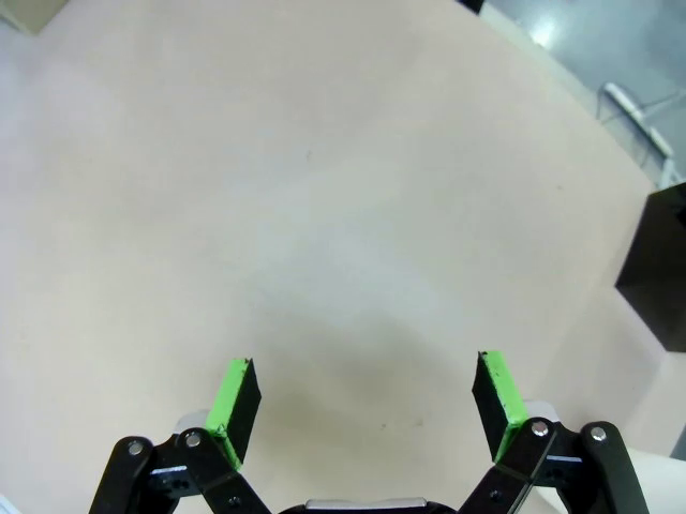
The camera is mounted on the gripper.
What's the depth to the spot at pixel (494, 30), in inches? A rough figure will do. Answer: Roughly 11 inches.
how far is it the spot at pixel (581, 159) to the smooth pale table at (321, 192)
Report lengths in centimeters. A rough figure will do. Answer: approx 23 centimeters
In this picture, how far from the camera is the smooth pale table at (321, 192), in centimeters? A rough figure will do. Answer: About 26 centimeters from the camera.
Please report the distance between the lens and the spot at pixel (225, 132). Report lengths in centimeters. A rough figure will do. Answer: I'd estimate 25 centimeters.
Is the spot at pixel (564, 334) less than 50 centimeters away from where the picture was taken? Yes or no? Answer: yes
